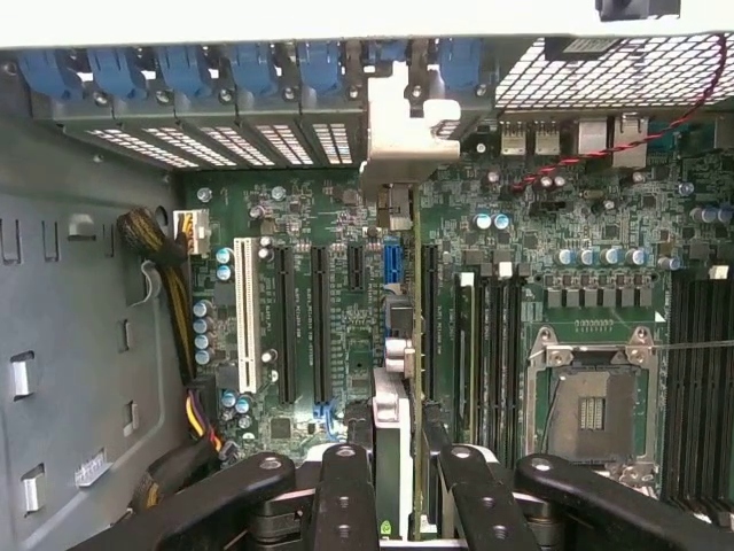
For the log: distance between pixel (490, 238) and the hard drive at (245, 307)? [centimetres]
Not in the image.

Depth estimate for pixel (268, 292), please. [centimetres]
25.7

Do you have the gpu in sight?
Yes.

I need to know which of pixel (571, 125) and pixel (65, 229) is farther from the camera.
pixel (571, 125)

Find the green motherboard and give the pixel.
(322, 230)

